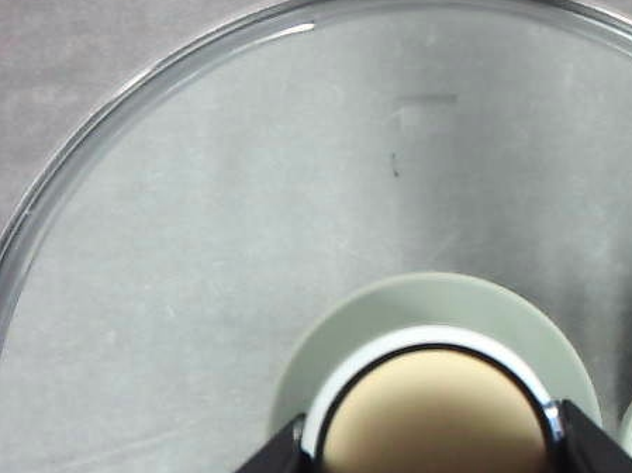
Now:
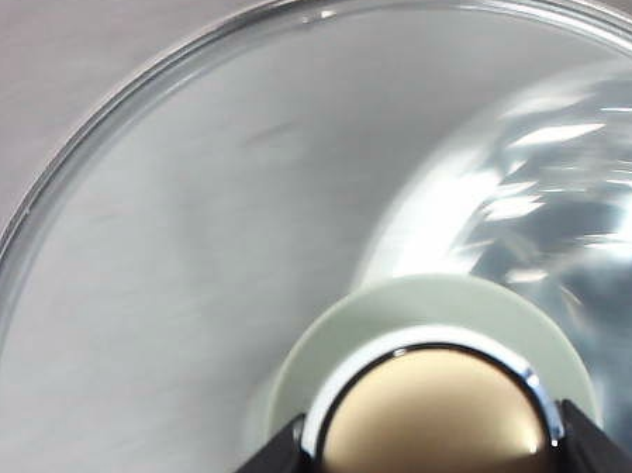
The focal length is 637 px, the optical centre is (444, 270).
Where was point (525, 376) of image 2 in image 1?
moved
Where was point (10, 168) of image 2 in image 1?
[319, 103]
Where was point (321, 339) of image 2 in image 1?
moved
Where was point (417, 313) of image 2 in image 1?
moved
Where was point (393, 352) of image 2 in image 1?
moved
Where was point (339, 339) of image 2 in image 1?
moved
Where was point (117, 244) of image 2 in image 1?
[402, 201]
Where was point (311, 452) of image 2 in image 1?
on the gripper
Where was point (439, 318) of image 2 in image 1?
moved
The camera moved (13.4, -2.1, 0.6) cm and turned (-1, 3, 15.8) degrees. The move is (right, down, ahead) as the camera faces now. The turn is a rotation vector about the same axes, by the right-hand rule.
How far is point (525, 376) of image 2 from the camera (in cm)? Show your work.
In image 1: it moved, so can't triangulate
Depth by eye ≈ 10.4 cm
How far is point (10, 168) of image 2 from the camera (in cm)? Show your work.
In image 1: (319, 103)
Lens distortion: small
Without the rotation = (319, 103) rotated by (1, -3, -15.8) degrees = (241, 135)
Parallax in x = 241 − 10 = 231 px
Pixels from centre = 241 − 444 = -203 px
Depth = (focal length × move right − pixels from centre × move ahead) ÷ parallax = (637 × 13.4 − (-203) × 0.6) ÷ 231 = (8535.8 − (-121.8)) ÷ 231 = 8657.6 ÷ 231 = 37.5 cm
